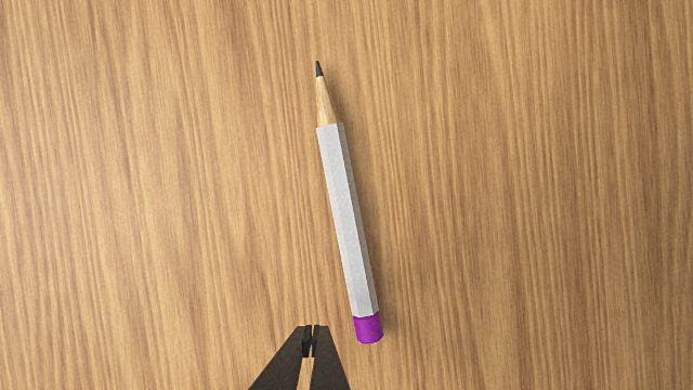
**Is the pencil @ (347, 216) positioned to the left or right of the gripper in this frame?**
right

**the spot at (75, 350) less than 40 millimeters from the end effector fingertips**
nope

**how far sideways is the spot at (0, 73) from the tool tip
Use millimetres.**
left by 113 millimeters

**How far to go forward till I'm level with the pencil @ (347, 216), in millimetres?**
17 millimeters

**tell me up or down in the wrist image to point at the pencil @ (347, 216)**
up

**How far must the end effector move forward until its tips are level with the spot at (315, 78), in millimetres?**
27 millimeters

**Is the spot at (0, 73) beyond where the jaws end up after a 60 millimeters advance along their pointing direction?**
nope

